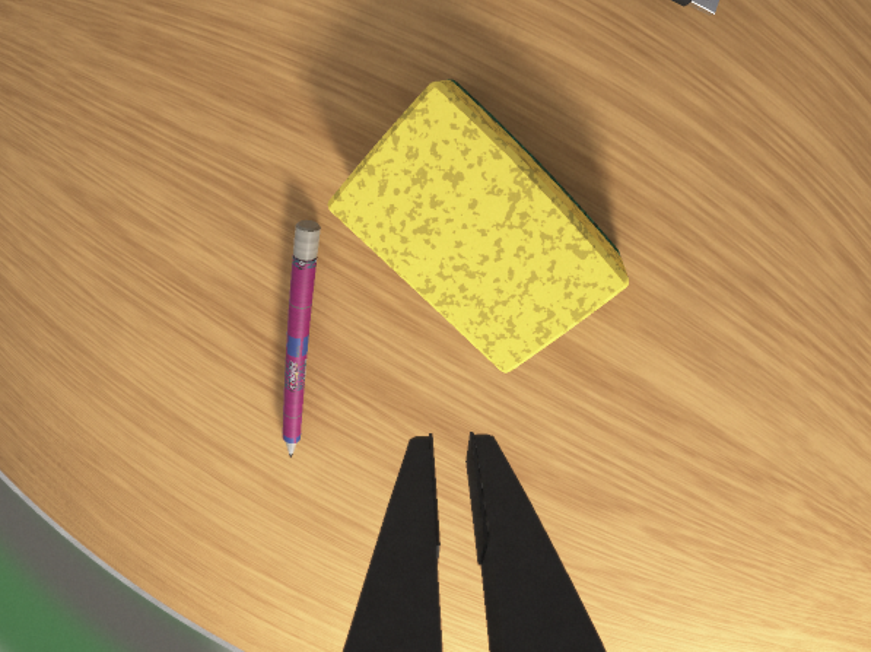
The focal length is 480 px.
Which way must you shift to be aligned with the sponge at (479, 228): left or right?
=> To center on the sponge at (479, 228), the arm must translate right.
Is the pen at (299, 327) beyond where the jaws end up after a 50 mm advance along their pointing direction?
=> Yep
Can you tell me the distance from the gripper's fingers to point (794, 487)?
=> Point (794, 487) is located 238 mm from the end effector's fingertips.
Robot self-check: advance 32 mm in gripper direction; still short of the sponge at (479, 228)?
=> Yep
how far left or right do the fingers have to go to be in line with the pen at (299, 327)
=> The side-to-side move that centers the gripper on the pen at (299, 327) is 56 mm left.
What's the distance from the claw tips to point (171, 124)?
=> From the end effector fingertips to point (171, 124) it is 188 mm.
